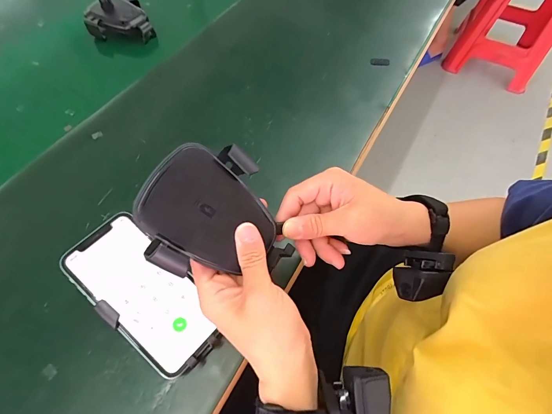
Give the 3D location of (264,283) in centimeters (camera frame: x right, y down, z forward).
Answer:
(-0.8, 5.2, 21.4)

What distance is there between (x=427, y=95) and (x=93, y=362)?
1728mm

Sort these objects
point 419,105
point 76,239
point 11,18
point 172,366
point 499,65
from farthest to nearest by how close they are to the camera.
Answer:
1. point 419,105
2. point 499,65
3. point 11,18
4. point 76,239
5. point 172,366

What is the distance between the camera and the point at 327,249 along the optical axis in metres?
0.270

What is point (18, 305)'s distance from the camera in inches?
12.19

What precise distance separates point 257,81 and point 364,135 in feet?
0.593

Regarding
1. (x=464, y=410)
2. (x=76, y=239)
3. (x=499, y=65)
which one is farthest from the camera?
(x=499, y=65)

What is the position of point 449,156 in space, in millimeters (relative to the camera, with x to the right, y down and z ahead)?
(775, -228, 1393)

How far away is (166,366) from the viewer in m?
0.270

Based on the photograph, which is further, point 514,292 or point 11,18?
point 11,18

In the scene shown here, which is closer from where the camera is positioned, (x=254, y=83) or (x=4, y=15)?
(x=254, y=83)

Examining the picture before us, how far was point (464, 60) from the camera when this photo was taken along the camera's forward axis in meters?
1.456

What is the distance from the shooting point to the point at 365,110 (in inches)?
17.45

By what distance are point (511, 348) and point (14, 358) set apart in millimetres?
403

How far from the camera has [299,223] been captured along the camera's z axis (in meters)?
0.255

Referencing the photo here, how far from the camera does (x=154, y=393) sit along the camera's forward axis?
0.278m

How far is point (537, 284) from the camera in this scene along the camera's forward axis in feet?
0.669

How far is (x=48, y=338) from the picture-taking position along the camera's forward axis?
0.965 ft

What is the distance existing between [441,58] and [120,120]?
156.4 cm

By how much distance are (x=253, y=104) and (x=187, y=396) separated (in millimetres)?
362

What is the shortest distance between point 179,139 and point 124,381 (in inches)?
11.09

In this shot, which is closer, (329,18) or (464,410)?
(464,410)

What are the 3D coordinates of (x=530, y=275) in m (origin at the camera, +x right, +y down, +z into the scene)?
(0.170, 0.046, 0.208)
